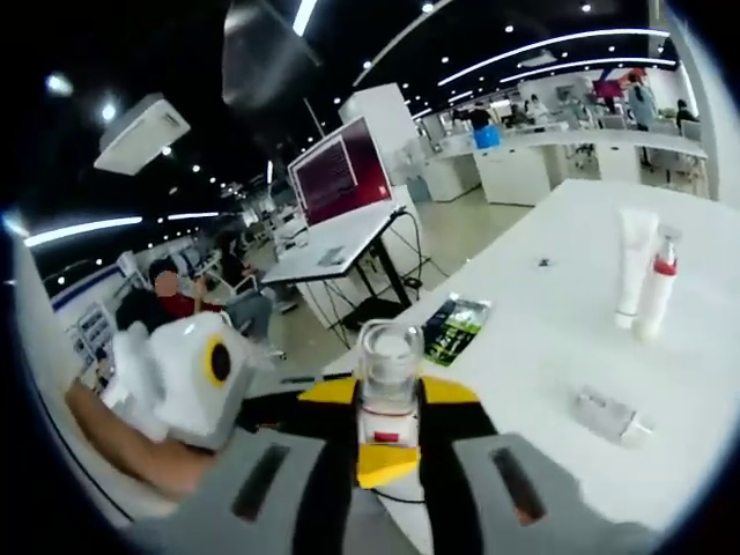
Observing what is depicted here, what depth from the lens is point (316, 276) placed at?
0.449m

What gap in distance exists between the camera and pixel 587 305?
303 mm

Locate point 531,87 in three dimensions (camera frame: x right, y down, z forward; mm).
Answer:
(3129, -3985, 3374)

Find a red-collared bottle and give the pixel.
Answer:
[656,295]

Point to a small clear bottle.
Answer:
(609, 413)

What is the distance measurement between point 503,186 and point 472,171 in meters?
1.218

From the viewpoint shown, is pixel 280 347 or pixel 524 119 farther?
pixel 524 119

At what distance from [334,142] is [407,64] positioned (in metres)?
4.621

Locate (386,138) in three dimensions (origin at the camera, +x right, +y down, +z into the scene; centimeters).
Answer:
(0.7, -251.4, 408.6)

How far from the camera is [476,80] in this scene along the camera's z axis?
162.10 inches

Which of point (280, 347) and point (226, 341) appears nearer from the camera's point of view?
point (226, 341)

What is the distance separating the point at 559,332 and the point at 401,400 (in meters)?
0.332

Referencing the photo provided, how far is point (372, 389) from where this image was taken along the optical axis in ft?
0.320

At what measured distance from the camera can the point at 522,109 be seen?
379.3 centimetres

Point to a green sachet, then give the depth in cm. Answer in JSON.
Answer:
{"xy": [453, 327], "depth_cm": 41.5}

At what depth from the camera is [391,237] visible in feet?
6.809

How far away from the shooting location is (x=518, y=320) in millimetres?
360

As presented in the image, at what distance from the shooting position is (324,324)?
197.3cm

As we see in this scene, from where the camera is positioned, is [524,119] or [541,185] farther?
[524,119]

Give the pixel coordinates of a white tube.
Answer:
[631, 275]

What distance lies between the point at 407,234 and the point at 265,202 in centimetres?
387.4
